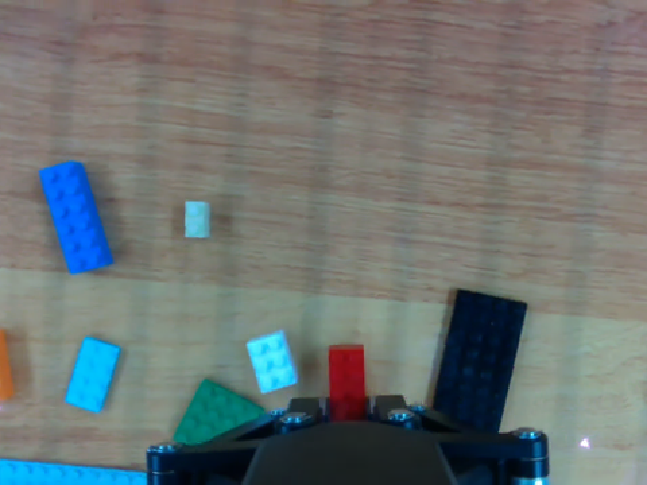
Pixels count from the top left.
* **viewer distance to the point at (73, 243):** 0.276 m
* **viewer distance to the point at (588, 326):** 0.273 m
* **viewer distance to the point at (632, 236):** 0.270 m
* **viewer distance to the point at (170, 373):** 0.288 m
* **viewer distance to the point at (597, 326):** 0.273 m
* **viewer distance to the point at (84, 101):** 0.283 m
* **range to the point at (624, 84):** 0.266 m
